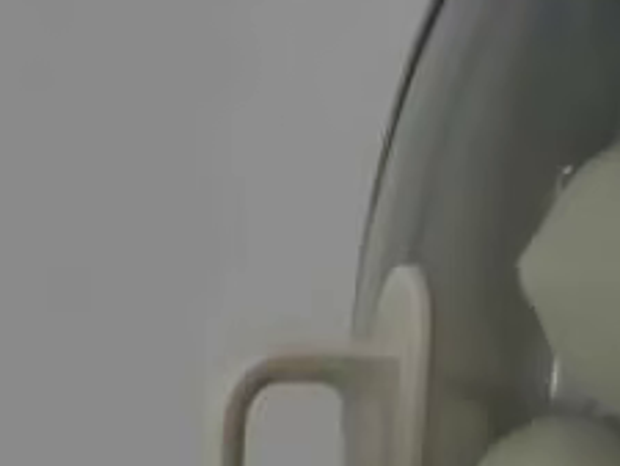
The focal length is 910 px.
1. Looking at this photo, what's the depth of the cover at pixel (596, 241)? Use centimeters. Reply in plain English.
The estimated depth of the cover at pixel (596, 241) from the camera is 24.1 centimeters.
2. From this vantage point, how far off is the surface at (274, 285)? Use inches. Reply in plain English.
In camera coordinates, the surface at (274, 285) has a depth of 19.8 inches.
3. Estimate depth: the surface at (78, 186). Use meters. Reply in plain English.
The depth of the surface at (78, 186) is 0.491 meters.
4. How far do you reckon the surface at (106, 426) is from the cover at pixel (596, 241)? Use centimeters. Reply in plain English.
The segment joining the surface at (106, 426) and the cover at pixel (596, 241) has a length of 32.3 centimeters.
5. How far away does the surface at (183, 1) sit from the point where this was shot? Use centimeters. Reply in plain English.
From the viewpoint of this photo, the surface at (183, 1) is 50.4 centimeters away.
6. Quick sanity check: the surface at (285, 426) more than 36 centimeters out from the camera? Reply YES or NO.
YES
